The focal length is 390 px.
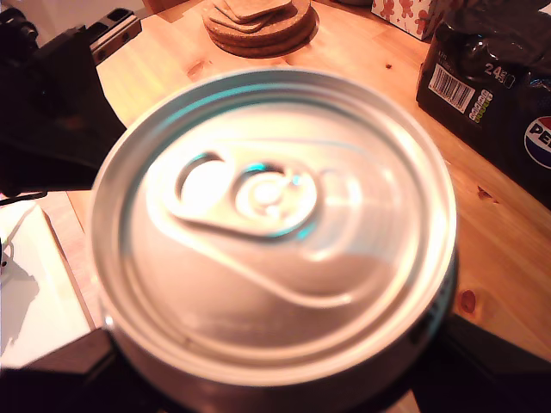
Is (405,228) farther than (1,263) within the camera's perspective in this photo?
No

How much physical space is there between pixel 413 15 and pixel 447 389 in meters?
0.632

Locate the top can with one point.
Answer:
(275, 224)

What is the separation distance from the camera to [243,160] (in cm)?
8.2

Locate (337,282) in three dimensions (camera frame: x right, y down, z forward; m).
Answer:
(0.010, 0.014, 0.072)

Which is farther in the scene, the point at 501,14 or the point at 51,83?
the point at 501,14

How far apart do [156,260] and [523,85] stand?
17.47 inches

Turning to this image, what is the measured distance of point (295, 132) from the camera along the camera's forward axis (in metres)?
0.088

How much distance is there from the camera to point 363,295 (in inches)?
2.81

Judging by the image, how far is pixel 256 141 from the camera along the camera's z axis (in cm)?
8.6

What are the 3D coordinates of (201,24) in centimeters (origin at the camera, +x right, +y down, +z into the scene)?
(-14.1, -32.4, 68.8)

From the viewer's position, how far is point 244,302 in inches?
2.82

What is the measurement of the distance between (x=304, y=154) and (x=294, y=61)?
57.3cm

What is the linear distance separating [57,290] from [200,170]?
40.0cm

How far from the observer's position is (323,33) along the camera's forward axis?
0.648 metres

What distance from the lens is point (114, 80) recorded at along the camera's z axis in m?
0.617

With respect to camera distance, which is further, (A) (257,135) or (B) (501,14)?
(B) (501,14)

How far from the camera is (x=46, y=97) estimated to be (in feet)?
0.597
